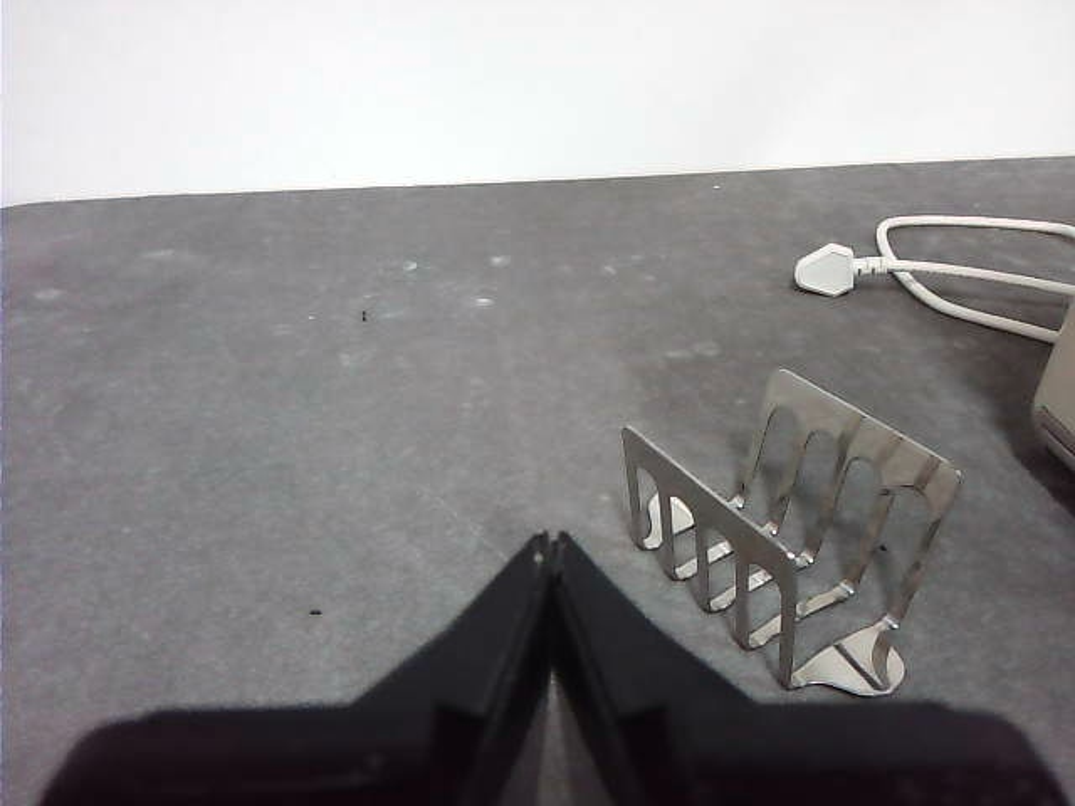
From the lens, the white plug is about five hundred five millimetres away.
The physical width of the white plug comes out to thirty-eight millimetres.
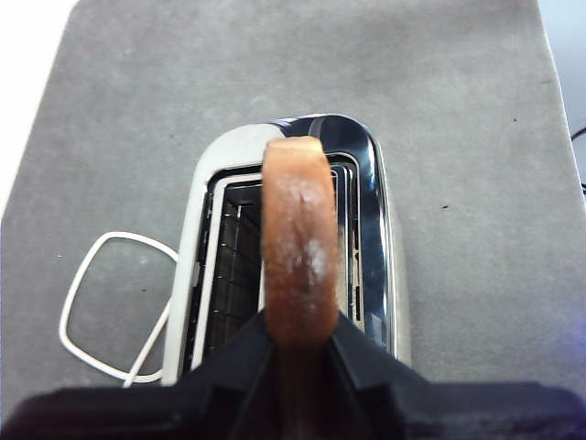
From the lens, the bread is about ninety-one millimetres away.
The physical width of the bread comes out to seventeen millimetres.
